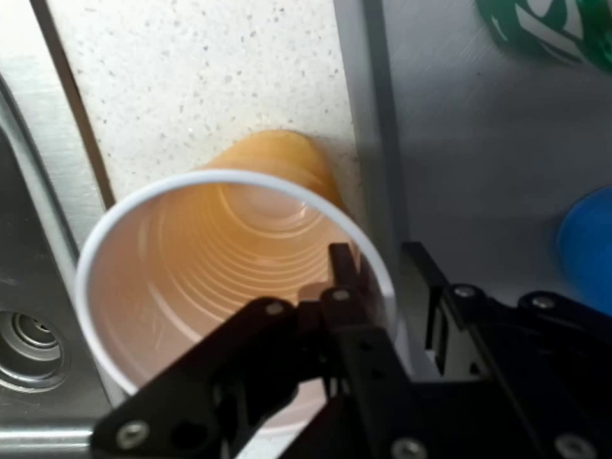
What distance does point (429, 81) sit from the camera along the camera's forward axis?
0.212 metres

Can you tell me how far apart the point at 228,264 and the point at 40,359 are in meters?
0.404

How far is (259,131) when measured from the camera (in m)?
0.229

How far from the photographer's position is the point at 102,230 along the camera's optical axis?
12.5 centimetres

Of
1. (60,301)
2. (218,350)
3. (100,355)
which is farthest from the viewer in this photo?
(60,301)

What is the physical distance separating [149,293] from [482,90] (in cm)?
16.8

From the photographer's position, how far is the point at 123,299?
0.502ft

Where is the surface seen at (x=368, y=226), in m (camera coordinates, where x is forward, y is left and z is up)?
(0.232, -0.031, 0.001)

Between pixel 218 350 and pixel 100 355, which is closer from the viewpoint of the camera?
pixel 218 350

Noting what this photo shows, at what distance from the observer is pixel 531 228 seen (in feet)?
0.791

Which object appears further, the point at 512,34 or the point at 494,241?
the point at 494,241

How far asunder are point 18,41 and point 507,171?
0.241m

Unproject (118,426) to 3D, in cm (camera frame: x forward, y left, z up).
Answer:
(8.3, 3.4, -3.5)

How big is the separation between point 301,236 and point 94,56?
13.2 cm

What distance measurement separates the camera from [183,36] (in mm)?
211

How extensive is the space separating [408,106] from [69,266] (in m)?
0.211

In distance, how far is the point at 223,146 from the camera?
233 mm

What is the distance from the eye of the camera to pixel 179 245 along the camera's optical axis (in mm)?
187

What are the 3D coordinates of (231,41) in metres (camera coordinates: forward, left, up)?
(0.211, 0.034, 0.086)

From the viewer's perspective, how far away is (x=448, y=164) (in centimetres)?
22.9

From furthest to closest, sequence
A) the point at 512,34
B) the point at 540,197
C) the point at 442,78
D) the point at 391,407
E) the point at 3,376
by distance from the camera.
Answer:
the point at 3,376 > the point at 540,197 > the point at 442,78 > the point at 512,34 > the point at 391,407

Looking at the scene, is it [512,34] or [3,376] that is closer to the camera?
[512,34]

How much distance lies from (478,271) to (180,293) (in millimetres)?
160
